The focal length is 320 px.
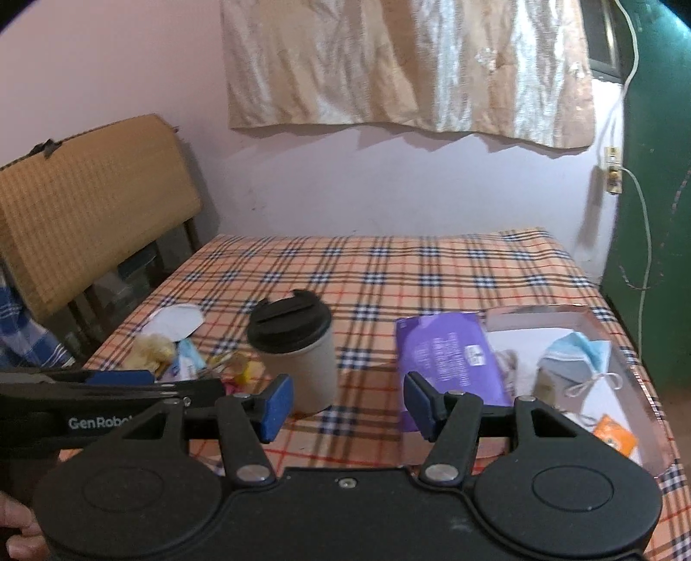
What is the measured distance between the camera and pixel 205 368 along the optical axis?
1.250ft

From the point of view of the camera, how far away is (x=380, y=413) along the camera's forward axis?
336 millimetres

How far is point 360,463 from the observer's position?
288mm

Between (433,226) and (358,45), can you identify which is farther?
(433,226)

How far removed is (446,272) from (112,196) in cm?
95.5

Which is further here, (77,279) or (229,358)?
(77,279)

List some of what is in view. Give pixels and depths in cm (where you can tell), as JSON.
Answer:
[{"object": "white mask", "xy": [175, 322], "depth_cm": 45.8}, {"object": "clear tray", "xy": [581, 321]}, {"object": "black lid", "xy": [296, 345], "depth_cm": 27.5}, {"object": "purple soft pack", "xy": [447, 352], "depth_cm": 29.5}, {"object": "blue face mask", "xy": [579, 354], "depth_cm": 29.8}]

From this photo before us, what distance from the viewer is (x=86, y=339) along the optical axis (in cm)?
107.5

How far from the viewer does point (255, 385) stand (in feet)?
1.278

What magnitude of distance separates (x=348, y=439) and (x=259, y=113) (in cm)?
103.9

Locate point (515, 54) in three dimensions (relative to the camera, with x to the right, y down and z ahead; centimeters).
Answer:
(52.5, -77.6, 67.1)

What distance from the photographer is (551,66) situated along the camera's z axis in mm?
649

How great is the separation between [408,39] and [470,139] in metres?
0.385

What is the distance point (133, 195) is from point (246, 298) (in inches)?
26.03

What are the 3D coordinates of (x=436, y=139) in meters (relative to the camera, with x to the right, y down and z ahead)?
(0.291, -0.533, 0.923)

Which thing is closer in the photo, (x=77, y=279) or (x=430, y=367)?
(x=430, y=367)

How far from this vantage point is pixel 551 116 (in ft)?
2.474

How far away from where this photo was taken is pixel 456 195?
3.322 ft
